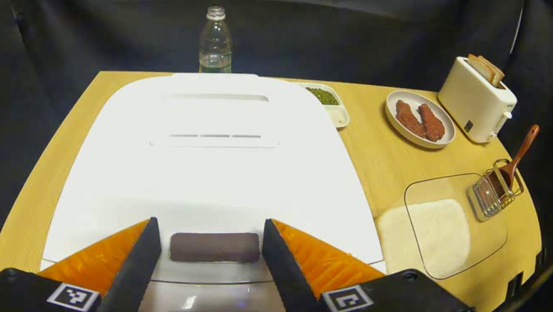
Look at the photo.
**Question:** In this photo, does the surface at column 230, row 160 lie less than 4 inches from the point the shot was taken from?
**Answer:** No.

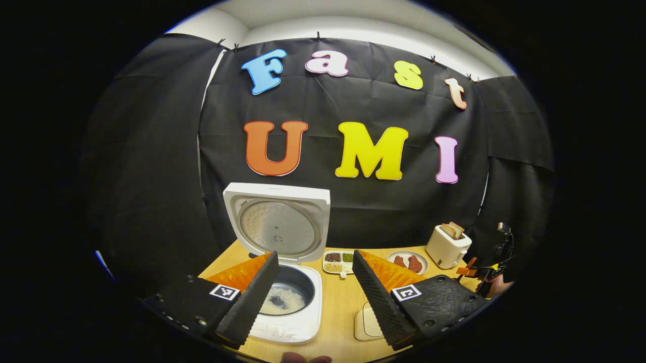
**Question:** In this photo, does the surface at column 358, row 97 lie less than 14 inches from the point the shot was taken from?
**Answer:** No.

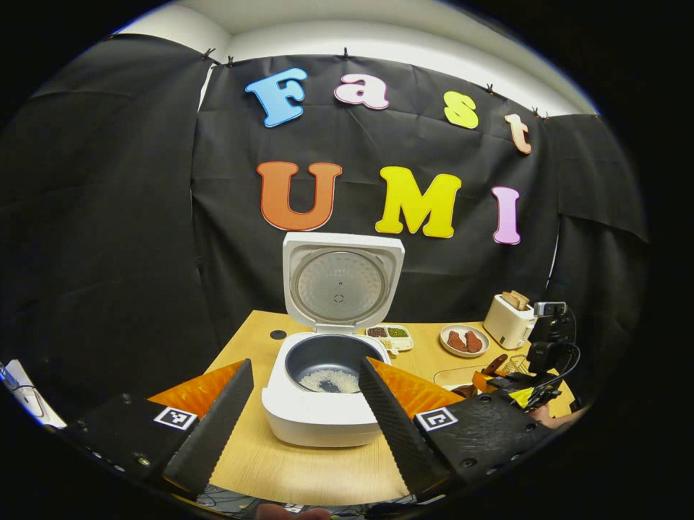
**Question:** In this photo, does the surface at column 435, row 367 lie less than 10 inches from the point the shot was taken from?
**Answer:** No.

